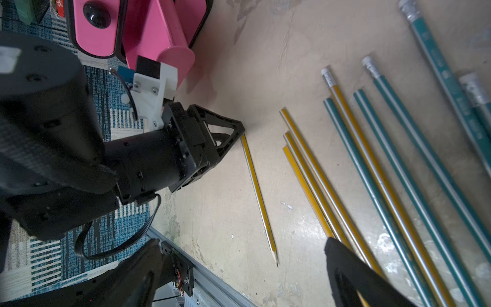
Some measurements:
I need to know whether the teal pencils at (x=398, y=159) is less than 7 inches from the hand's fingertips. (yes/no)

Yes.

